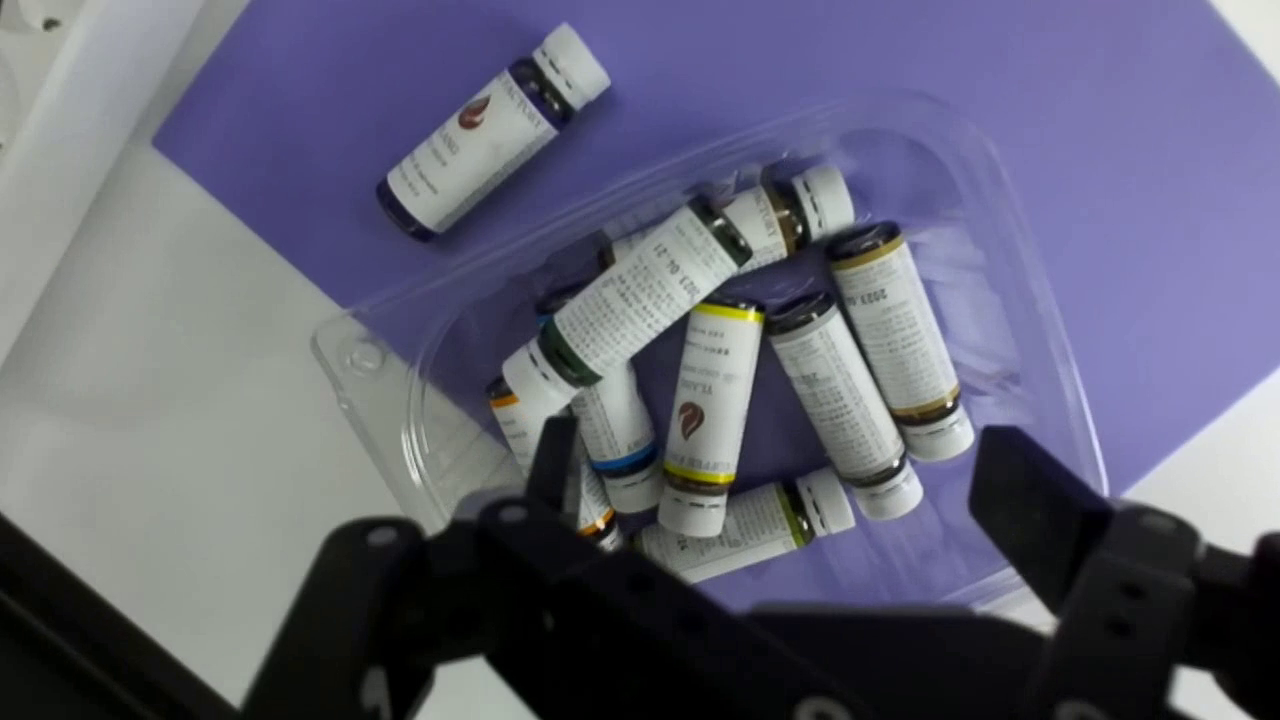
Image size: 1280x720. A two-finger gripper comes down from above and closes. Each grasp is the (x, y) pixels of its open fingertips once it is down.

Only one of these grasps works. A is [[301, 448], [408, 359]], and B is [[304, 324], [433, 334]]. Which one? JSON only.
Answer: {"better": "A", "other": "slips"}

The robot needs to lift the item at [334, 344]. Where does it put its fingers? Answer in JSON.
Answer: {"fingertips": [[312, 386], [384, 389]]}

